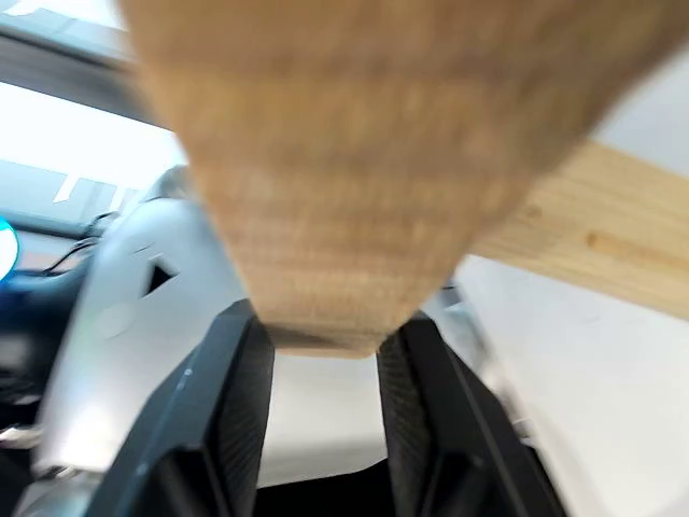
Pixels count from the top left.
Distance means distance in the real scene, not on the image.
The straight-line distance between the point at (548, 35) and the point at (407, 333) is 5.0 centimeters.
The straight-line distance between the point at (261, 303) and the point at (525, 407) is 30.0 centimeters.
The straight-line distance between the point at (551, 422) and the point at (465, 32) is 31.0 centimeters.
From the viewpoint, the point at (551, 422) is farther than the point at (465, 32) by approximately 22.8 centimeters.
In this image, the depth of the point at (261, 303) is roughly 6.5 centimeters.
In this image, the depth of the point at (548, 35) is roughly 3.2 centimeters.
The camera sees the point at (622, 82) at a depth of 3.9 centimeters.
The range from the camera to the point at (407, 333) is 6.7 centimeters.
